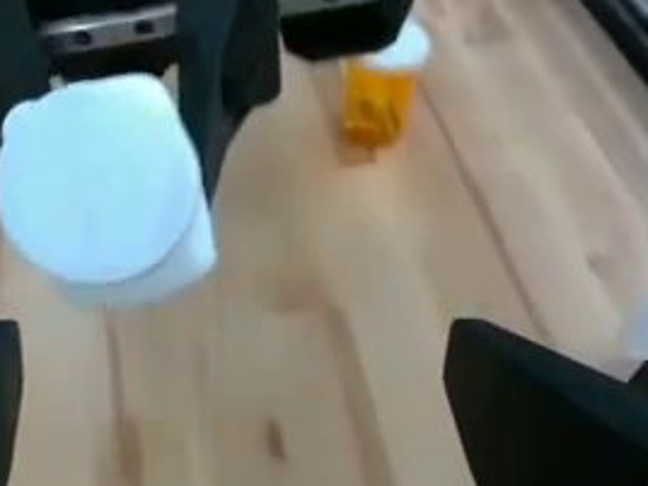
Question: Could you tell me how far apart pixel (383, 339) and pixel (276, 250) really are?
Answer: 3.0 in

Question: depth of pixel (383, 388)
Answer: 15.0 in

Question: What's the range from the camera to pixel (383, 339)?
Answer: 15.7 in

